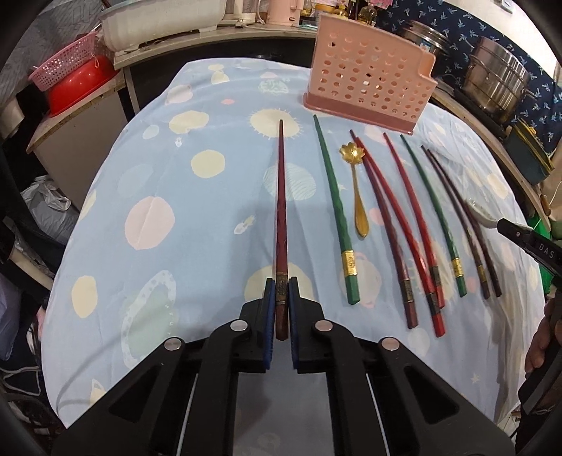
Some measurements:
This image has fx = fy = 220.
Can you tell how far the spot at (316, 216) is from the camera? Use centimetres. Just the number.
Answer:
17.8
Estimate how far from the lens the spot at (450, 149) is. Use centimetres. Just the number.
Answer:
29.3
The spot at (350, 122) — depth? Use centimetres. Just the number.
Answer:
26.9
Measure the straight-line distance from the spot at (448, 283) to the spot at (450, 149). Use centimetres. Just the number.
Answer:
29.0
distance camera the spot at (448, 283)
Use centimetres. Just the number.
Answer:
15.4
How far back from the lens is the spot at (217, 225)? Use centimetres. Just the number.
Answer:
16.2
